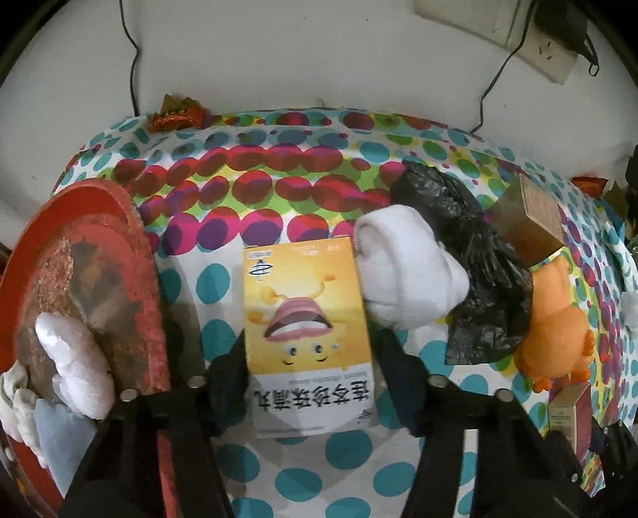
(1) Grasp planning: width of the yellow box @ column 309, row 358?
Solution: 5.0 cm
(2) Can you tell how far the yellow box @ column 309, row 358 is from the camera?
Solution: Roughly 9.4 cm from the viewpoint.
